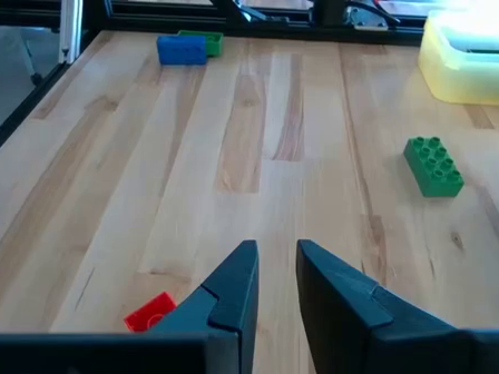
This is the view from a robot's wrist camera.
Edge to edge, how wide is the blue block @ [182, 49]?
Answer:
3.6cm
Give me the longest visible dimension of the blue block @ [182, 49].
Answer:
6.5cm
What would you say the width of the green block @ [439, 179] is?
Answer:
3.7cm
What distance separates the green block @ [439, 179] from the camera?
Answer:
32.5cm
Please determine how far apart the small red block @ [149, 313] and the blue block @ [182, 49] are.
Answer:
37.5cm
Distance of the small red block @ [149, 313] from the lens?
Answer:
23.5cm
